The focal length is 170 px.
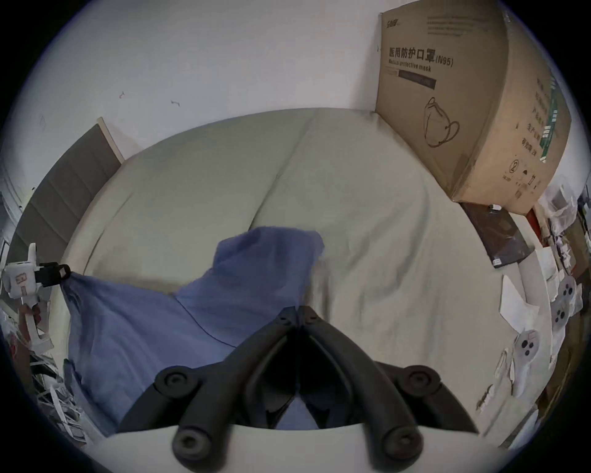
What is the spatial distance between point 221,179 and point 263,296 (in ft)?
0.93

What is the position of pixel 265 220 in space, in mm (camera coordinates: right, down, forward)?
(-47, -26, 268)

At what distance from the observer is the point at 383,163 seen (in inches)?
13.53

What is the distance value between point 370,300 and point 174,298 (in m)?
0.25

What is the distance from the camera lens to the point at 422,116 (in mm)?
319

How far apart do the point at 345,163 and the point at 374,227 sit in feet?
0.58

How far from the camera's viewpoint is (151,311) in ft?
0.57

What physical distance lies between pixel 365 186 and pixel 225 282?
0.28 metres

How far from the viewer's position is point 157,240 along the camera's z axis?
0.874 feet

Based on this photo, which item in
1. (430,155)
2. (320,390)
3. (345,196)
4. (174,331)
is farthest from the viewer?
(430,155)

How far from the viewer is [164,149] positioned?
0.56 metres

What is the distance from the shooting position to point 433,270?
19.7cm

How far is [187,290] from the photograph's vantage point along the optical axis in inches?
7.41

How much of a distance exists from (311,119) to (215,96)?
1.555 ft

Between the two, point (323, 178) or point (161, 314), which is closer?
point (161, 314)

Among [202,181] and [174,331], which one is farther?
[202,181]

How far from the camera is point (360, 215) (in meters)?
0.26

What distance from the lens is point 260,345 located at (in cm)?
6.5

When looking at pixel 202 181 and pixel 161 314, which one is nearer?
pixel 161 314

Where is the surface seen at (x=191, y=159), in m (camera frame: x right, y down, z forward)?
(-0.311, -0.231, 0.433)

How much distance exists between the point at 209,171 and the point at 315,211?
283 millimetres

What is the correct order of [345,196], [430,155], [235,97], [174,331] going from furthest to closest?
[235,97] → [430,155] → [345,196] → [174,331]

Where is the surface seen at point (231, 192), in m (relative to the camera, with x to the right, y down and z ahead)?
(-0.123, -0.087, 0.316)
